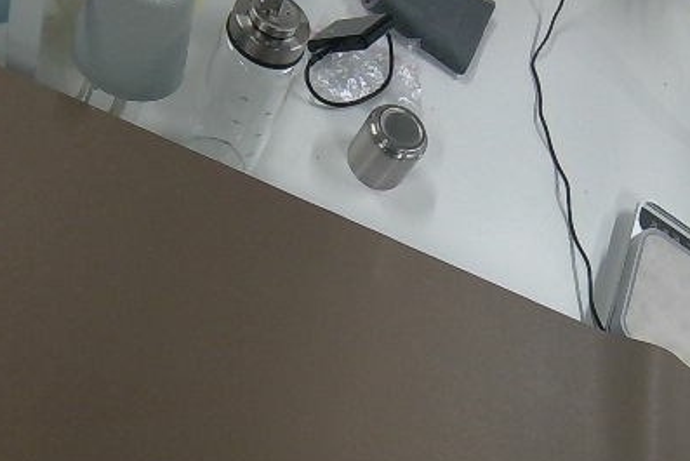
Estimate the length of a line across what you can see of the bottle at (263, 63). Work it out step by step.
Actual span ≈ 4.9 cm
Opposite edges: (220, 46), (292, 75)
Span in pixels = √((292 - 220)² + (75 - 46)²) = 78 px
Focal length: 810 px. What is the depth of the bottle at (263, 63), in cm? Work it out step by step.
Depth = focal length × actual span / span in pixels = 810 × 4.9 / 78 = 50.9 cm
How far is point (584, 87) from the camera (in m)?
0.90
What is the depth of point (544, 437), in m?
0.56
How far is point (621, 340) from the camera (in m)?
0.62
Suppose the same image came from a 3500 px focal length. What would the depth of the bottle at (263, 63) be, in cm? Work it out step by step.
Depth = focal length × actual span / span in pixels = 3500 × 4.9 / 78 = 219.9 cm
